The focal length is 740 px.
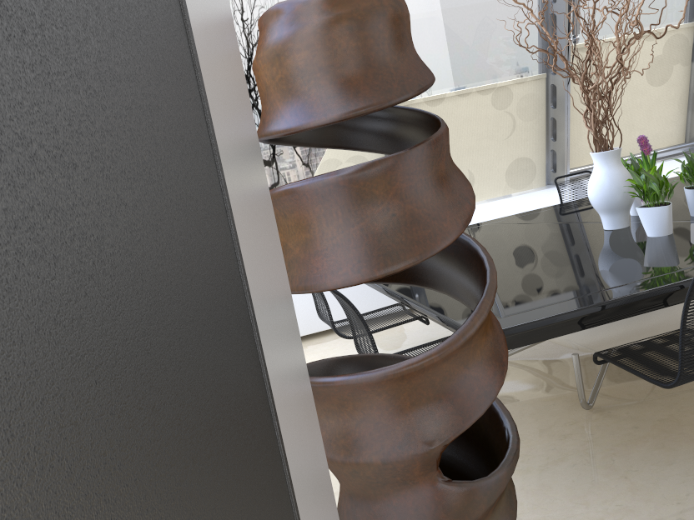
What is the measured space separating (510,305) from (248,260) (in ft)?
7.83

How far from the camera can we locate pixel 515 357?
15.2 ft

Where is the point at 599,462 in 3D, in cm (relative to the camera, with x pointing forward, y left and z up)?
(316, -106, -85)

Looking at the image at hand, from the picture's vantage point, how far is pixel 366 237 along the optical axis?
55.3 inches

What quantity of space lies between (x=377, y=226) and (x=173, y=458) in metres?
1.11

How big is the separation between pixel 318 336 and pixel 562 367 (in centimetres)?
228

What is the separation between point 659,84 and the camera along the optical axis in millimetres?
6804

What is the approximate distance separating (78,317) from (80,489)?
0.06 metres

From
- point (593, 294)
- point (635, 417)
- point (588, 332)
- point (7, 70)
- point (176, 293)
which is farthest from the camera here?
point (635, 417)

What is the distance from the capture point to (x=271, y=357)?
0.74 m

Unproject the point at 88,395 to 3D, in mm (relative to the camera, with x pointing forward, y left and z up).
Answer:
(244, 86, -45)

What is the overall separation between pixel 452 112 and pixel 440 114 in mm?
107

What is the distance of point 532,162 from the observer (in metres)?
6.74

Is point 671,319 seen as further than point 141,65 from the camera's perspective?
Yes

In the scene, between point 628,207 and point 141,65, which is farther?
point 628,207

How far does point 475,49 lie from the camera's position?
623 centimetres

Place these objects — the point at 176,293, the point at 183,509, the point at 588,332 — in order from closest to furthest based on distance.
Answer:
the point at 183,509 < the point at 176,293 < the point at 588,332

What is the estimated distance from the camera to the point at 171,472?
1.02 feet

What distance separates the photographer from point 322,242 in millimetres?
1431

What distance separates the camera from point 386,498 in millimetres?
1534

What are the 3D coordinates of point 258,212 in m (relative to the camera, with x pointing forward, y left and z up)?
(0.85, 0.10, 0.06)

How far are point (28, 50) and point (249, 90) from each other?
5743 mm
